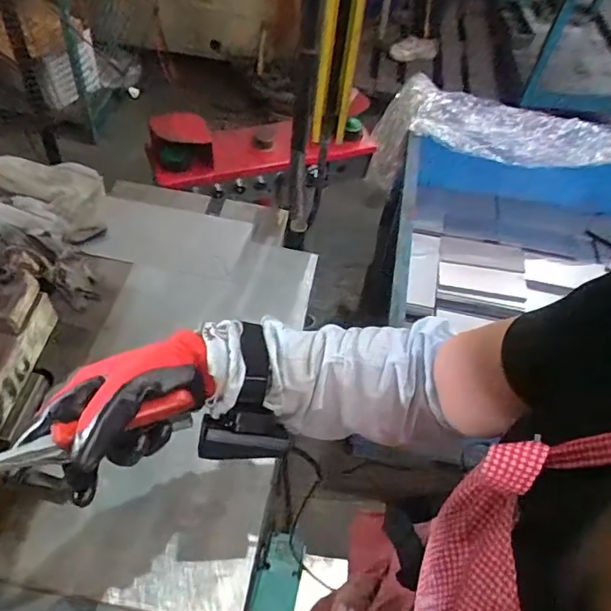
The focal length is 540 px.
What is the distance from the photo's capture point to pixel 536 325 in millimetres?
347

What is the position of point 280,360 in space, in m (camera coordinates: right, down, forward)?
(-0.020, 0.043, 0.421)

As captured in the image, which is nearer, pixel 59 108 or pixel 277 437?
pixel 277 437

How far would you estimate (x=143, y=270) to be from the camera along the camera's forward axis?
759 millimetres

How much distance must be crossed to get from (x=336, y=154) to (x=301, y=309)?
75.4cm

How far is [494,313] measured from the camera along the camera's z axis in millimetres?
1608

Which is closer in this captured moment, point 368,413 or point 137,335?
point 368,413

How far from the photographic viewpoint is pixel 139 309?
2.408 ft

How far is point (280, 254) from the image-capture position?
803 millimetres

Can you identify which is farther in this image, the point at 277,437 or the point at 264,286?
the point at 264,286

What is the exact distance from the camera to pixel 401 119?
5.396 feet

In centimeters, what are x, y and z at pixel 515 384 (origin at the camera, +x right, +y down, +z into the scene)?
(13.9, 5.2, 35.4)

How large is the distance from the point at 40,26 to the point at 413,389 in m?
2.065

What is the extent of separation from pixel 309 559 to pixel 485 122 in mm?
1363

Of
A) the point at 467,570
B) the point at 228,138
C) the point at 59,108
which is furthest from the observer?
the point at 59,108

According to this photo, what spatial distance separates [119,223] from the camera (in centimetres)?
82.9

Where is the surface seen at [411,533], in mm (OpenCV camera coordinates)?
(106, 227, 534)

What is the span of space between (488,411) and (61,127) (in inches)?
99.56

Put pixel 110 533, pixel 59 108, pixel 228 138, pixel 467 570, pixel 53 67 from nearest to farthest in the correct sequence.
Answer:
pixel 467 570 < pixel 110 533 < pixel 228 138 < pixel 53 67 < pixel 59 108

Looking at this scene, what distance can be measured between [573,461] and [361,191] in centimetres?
140.2

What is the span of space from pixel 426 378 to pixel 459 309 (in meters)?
1.242

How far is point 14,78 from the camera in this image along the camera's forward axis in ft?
7.076

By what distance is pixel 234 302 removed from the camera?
76.5 centimetres
